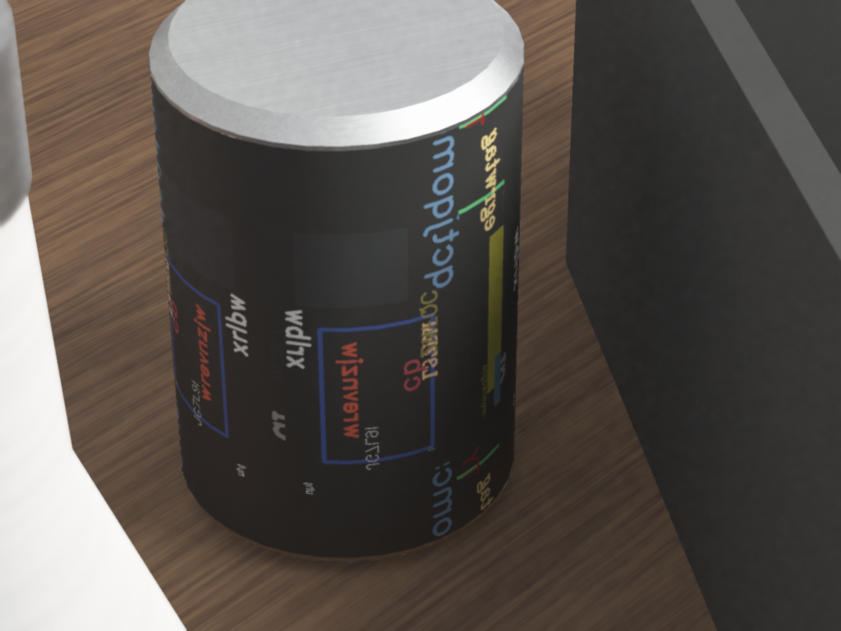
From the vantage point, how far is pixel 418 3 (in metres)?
0.478

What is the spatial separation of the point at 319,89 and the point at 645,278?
10.1 centimetres

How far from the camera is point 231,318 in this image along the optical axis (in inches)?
18.60

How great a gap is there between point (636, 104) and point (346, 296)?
8.7 cm

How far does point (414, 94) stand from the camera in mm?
449

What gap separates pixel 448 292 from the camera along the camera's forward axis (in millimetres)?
469

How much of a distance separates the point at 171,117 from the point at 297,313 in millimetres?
45

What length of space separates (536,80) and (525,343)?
4.90 inches

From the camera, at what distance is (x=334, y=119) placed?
1.451 ft

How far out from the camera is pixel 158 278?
59.3 centimetres

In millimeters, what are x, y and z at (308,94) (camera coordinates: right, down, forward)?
(-21, -42, 449)

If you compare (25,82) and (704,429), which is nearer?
(704,429)

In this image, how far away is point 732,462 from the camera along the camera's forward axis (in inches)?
18.24

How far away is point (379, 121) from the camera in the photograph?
443 mm

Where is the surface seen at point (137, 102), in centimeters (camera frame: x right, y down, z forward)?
(-7.8, -5.9, 66.2)

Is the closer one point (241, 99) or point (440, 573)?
point (241, 99)

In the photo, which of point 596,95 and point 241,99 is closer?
point 241,99

